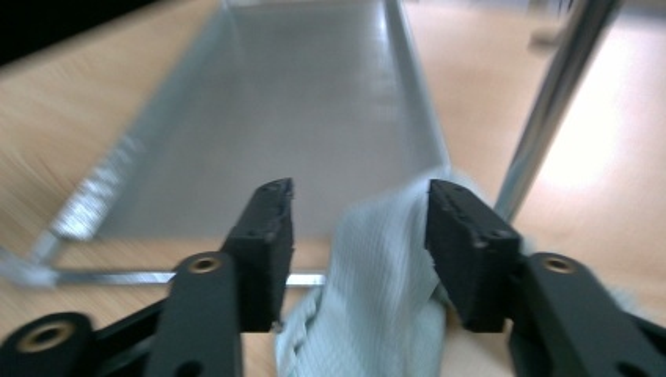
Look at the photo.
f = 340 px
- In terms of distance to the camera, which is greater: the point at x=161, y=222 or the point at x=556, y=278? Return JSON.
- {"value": "point at x=161, y=222"}
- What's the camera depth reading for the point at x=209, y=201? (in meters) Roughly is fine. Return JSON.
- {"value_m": 0.25}
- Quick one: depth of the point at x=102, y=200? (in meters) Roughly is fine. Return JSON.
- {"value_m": 0.25}
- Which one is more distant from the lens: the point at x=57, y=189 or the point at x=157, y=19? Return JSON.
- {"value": "point at x=157, y=19"}
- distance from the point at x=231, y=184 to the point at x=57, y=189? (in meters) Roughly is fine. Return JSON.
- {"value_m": 0.14}
